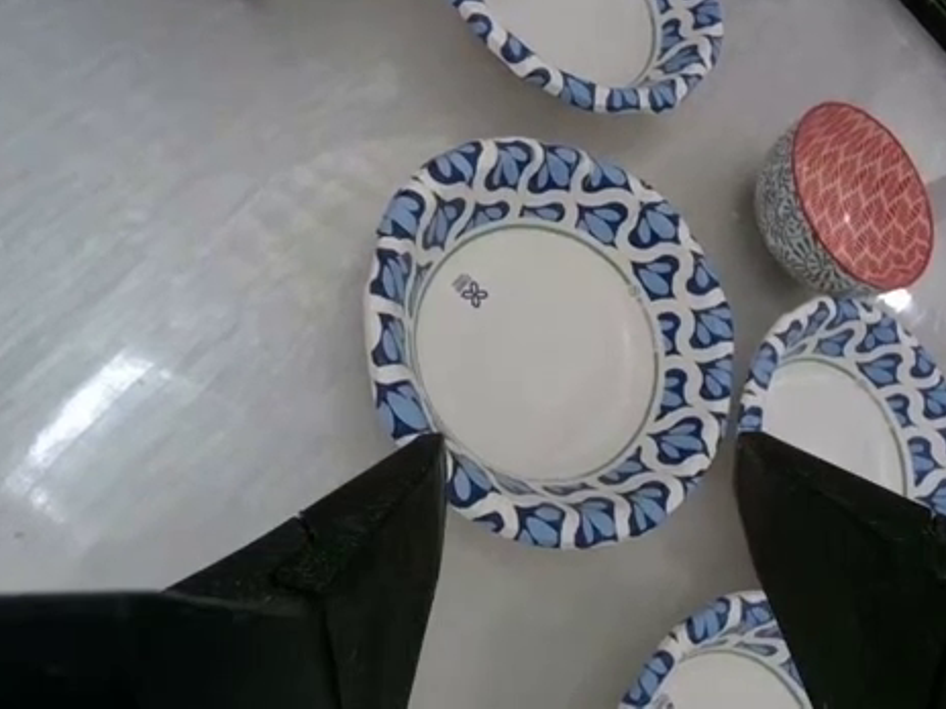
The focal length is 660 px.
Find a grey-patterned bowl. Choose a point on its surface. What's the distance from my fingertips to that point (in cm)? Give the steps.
Where the fingertips would meet: pixel (593, 465), depth ≈ 11.0 cm
Grey-patterned bowl: pixel (845, 221), depth ≈ 37.9 cm
Forward = object depth - fingertip depth = 37.9 - 11.0 = 26.9 cm
Right of the fingertips ≈ 17.0 cm
Down from the fingertips ≈ -9.3 cm
Total distance = √(forward² + right² + down²) = √(26.9² + 17.0² + (-9.3)²) = 33.2 cm
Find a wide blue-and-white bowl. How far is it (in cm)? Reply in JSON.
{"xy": [681, 13], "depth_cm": 40.0}
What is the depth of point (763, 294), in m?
0.413
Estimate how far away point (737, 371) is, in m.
0.382
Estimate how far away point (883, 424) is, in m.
0.417
